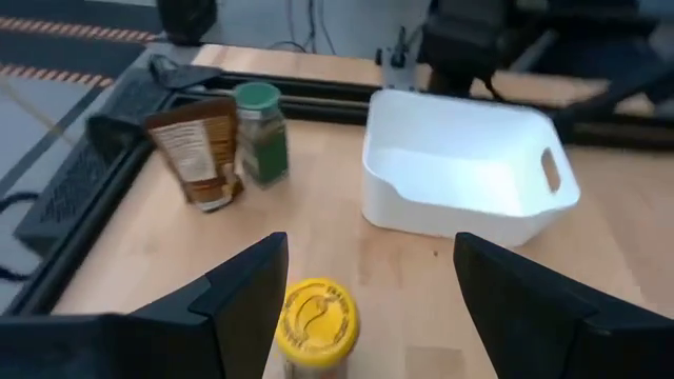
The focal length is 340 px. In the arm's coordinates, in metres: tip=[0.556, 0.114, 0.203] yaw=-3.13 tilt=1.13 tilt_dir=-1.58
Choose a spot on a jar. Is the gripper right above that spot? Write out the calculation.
Jar: at (315, 322)
Going straight down, the gripper lands at: (352, 356)
Error right in the image ≈ -0.021 m
Error up in the image ≈ 0.016 m
Image right, in the arm's axes = (cos(yaw), sin(yaw)) = (cos(-3.13), sin(-3.13)) = (-1.000, -0.012)
Image up, in the arm's axes = (-sin(yaw), cos(yaw)) = (0.012, -1.000)
Move = error right * image right + error up * image up = -0.021 * (-1.000, -0.012) + 0.016 * (0.012, -1.000) = (0.021, -0.016) m
Goal = tip + move = (0.556, 0.114) + (0.021, -0.016) = (0.577, 0.098) m
Distance to move = sqrt(0.021^2 + (-0.016)^2) = 0.026 m
Lined up (within 0.02 m)? 0.026 >= 0.02, so no
